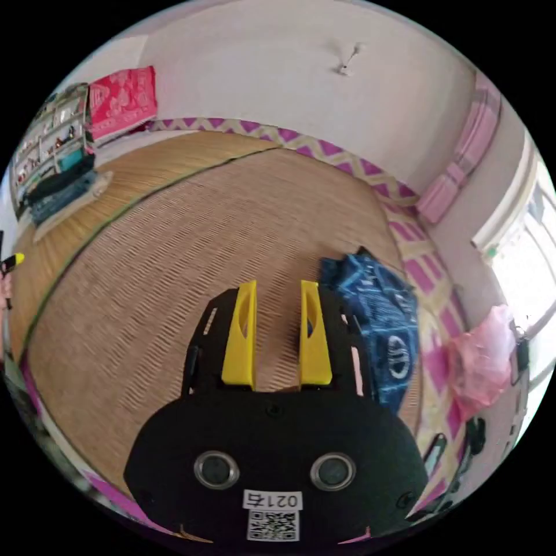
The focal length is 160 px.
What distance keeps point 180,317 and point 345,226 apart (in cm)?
62.3

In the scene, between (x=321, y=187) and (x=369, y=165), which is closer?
(x=321, y=187)

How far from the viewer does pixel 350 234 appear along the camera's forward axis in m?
0.568

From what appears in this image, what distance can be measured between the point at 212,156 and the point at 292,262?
2.784 feet

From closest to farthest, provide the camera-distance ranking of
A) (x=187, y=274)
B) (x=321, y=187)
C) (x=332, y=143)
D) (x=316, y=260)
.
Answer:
(x=187, y=274) < (x=316, y=260) < (x=321, y=187) < (x=332, y=143)

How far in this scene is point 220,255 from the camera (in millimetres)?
352

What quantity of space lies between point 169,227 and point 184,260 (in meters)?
0.132

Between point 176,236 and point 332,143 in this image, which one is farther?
point 332,143

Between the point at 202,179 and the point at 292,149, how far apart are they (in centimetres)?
115.4

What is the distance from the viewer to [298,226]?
50.3cm

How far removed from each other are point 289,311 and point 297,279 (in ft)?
0.282

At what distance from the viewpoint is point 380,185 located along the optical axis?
1220 millimetres

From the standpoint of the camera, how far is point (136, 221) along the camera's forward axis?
0.338 m

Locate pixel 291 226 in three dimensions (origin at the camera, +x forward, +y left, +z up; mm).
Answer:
(495, -38, 175)

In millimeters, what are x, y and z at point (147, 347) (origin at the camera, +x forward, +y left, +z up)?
(202, 214, -106)

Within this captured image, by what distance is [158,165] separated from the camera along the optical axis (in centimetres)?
56.4

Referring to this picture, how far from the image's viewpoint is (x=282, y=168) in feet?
2.698

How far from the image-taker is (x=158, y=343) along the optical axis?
0.212m

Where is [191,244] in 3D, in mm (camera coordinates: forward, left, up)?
(347, 205, 88)

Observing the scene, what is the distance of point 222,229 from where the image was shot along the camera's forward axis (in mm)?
405

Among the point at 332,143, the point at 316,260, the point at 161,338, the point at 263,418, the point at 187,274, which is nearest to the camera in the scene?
the point at 263,418

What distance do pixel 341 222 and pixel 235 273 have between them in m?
0.491
